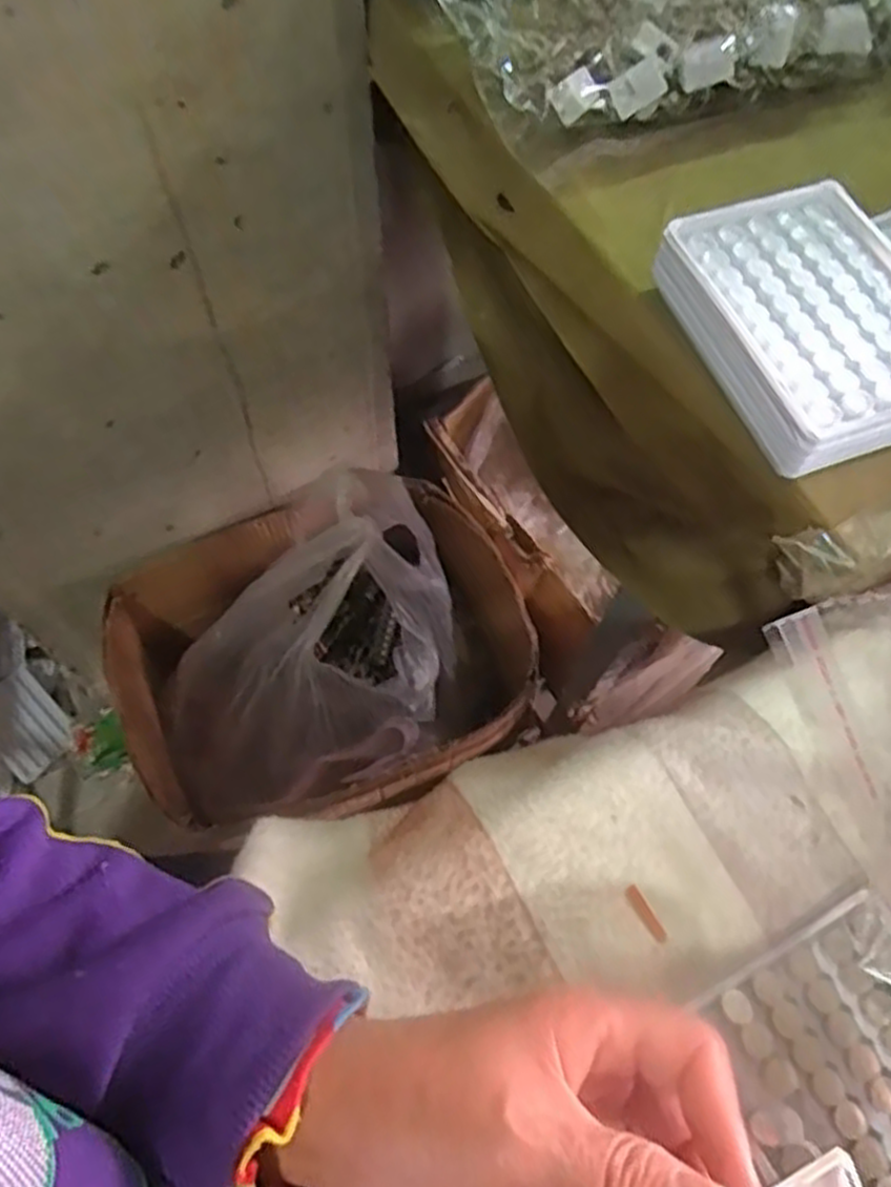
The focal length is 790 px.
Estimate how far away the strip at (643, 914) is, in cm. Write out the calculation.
Edge pixels: (627, 887), (664, 943)
Actual size ~ 2.6 cm
Size in the image = sqrt((664 - 627)**2 + (943 - 887)**2) = 67 px
Depth = focal length * actual size / size in the image = 790 * 2.6 / 67 = 30.7 cm
